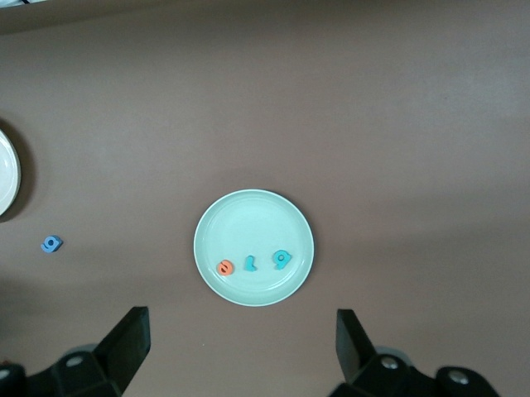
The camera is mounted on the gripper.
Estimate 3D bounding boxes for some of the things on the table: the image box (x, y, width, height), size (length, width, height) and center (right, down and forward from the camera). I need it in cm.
1. mint green plate: [194, 189, 120, 117]; [19.4, 19.4, 1.9]; [-1.8, 8.4, 54.2] cm

